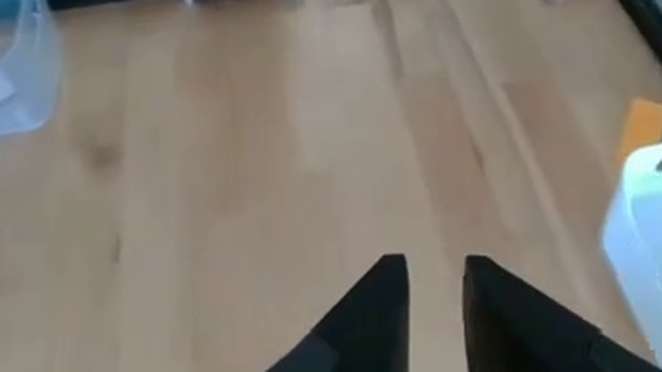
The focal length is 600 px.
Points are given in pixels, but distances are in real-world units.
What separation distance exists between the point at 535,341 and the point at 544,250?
38.7cm

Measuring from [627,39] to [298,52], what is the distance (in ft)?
1.021

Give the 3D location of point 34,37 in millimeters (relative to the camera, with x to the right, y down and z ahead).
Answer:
(-248, -124, 522)

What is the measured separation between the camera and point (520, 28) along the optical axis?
0.565 meters

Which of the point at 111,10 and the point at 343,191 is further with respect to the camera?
the point at 111,10

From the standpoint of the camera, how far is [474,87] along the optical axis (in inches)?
20.77

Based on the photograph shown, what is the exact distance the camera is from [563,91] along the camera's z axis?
51.7 cm

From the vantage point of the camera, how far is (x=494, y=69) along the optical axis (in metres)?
0.539

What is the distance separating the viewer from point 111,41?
59.3 centimetres

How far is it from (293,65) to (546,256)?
0.282 meters

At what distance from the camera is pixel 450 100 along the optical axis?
1.710 feet

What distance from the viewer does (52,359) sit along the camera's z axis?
1.371 ft

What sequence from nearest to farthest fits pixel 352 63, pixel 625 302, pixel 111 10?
pixel 625 302
pixel 352 63
pixel 111 10

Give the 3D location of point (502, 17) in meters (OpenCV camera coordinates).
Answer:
(0.167, -0.164, 0.575)

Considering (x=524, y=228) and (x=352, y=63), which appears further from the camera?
(x=352, y=63)

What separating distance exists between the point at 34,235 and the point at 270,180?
185mm

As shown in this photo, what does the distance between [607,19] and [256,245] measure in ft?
1.309

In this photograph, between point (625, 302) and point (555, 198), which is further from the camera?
point (555, 198)

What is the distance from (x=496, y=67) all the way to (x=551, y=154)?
0.105 metres

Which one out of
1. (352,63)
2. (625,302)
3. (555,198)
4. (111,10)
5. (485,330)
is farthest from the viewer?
(111,10)

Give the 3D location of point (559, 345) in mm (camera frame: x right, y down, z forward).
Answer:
(28, 19, 71)

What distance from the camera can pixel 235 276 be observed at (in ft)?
1.451

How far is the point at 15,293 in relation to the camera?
0.449 metres
